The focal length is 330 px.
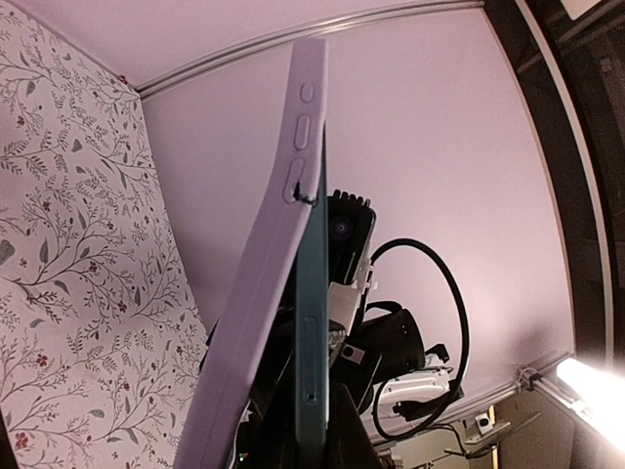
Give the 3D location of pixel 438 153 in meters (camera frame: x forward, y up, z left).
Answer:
(0.720, 0.176, -0.301)

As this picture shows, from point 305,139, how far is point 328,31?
0.786 m

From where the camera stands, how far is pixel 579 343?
6.837ft

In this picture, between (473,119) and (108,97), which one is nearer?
(108,97)

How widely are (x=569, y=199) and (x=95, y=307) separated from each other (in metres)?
2.825

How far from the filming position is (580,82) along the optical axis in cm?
153.5

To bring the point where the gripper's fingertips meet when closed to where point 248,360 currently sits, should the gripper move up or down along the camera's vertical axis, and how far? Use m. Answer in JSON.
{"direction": "up", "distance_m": 0.025}

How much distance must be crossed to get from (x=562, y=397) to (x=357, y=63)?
923mm

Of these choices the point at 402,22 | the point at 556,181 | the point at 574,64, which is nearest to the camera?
the point at 402,22

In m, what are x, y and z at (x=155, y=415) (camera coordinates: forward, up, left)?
(0.391, -0.266, 0.220)

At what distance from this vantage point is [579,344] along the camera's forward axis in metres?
2.080

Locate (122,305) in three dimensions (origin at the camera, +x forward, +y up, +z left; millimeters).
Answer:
(421, -109, 270)

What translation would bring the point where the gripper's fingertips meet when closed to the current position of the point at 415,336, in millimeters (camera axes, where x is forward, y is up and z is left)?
(154, -34, -85)

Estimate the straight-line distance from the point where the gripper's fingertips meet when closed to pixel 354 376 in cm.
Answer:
10.1

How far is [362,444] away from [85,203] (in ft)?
1.563

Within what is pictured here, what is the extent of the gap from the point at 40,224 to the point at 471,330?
34.30 inches

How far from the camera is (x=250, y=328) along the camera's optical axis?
6.5 cm

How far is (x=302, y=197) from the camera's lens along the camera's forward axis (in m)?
0.071

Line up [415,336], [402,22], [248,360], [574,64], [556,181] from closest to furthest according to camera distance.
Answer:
[248,360]
[415,336]
[402,22]
[574,64]
[556,181]

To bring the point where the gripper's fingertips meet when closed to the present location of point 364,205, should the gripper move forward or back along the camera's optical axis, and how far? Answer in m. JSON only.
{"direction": "forward", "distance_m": 0.103}

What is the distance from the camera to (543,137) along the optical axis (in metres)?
2.100

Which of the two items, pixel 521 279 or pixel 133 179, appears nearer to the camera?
pixel 133 179

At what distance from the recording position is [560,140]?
194.5cm

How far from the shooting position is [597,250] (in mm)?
1819

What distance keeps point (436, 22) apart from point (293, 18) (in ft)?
1.235

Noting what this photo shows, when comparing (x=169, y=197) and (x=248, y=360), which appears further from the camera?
(x=169, y=197)

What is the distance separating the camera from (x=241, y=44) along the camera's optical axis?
687mm
